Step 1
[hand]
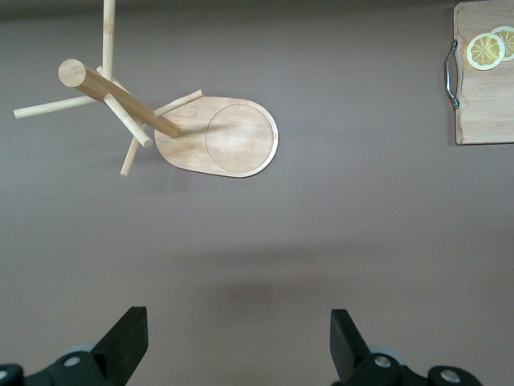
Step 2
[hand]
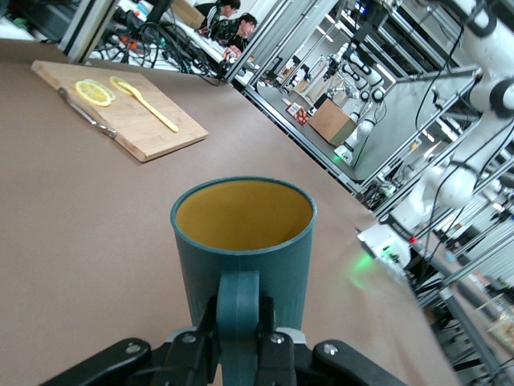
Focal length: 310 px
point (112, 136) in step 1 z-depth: 56.2 centimeters
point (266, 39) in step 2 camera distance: 176.3 centimeters
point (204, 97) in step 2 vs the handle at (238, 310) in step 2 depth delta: 102.4 centimeters
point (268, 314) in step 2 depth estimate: 13.8 centimeters
